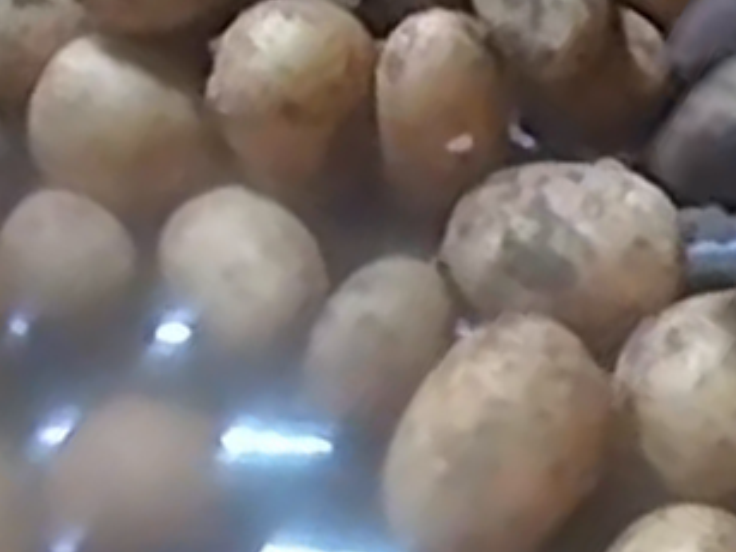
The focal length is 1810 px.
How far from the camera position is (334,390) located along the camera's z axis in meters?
0.44

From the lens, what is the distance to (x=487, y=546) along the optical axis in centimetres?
41.1

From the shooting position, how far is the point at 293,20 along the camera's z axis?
1.438 feet

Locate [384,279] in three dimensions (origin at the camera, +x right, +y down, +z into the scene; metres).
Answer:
(0.004, 0.001, 0.438)

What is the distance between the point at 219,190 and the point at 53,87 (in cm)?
4.9

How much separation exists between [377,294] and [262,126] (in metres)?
0.05

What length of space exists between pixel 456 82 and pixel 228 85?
0.06m

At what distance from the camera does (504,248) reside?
438mm

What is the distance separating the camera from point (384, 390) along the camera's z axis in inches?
17.43

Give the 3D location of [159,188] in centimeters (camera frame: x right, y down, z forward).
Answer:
(-5.3, -2.2, 46.4)

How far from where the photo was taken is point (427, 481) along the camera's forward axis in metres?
0.41

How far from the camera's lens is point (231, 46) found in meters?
0.44

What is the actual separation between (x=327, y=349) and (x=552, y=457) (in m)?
0.07

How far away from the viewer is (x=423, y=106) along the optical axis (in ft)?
1.46

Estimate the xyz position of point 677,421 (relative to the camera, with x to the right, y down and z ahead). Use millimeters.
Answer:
(71, 33, 416)

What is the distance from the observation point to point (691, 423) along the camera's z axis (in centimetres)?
41.4
